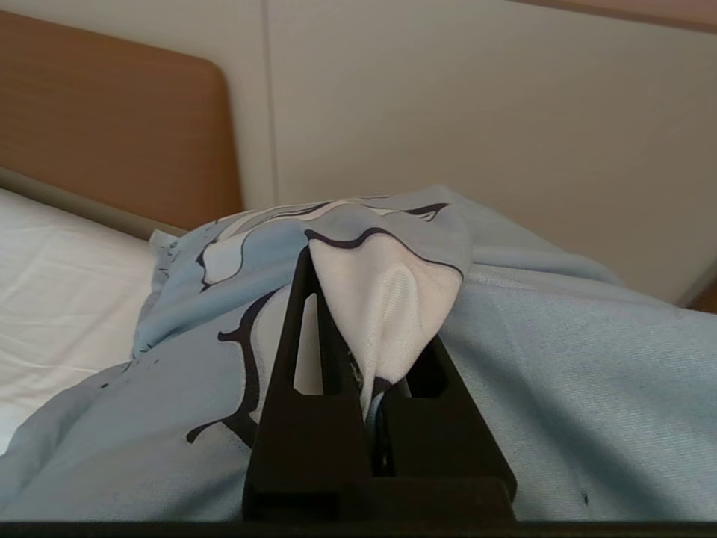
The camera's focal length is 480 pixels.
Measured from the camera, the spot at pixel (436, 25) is 18.4 in away.
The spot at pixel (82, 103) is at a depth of 27.5 in.
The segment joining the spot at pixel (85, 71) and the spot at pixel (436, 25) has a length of 19.8 in.
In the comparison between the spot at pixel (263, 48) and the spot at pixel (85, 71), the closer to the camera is the spot at pixel (263, 48).
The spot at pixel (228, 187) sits 28.5 in from the camera.
